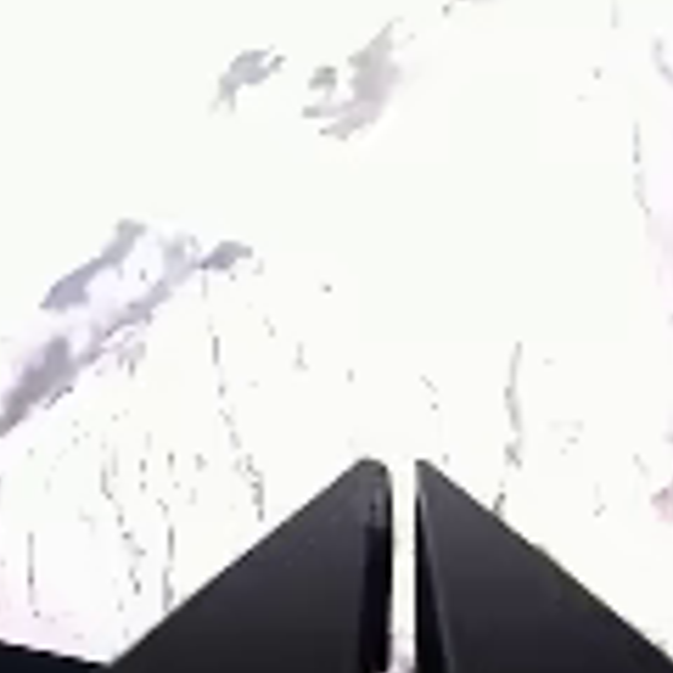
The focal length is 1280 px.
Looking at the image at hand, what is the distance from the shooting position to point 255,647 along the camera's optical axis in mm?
110

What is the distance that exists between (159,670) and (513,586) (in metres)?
0.036

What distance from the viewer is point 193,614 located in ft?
0.383

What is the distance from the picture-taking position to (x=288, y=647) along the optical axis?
0.111 m

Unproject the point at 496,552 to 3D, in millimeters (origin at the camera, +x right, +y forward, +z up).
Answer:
(16, 132, -22)

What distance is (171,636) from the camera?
11.2cm

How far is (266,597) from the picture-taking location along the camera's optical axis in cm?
12.0

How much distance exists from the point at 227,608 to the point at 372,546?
26 mm

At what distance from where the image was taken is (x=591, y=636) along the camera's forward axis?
11.2 cm

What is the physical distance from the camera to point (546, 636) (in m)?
0.111

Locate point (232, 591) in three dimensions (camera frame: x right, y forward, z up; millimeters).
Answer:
(-10, 122, -24)

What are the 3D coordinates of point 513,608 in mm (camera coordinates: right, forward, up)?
(16, 118, -25)

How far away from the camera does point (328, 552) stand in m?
0.132

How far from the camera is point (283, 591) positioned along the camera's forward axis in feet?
0.399
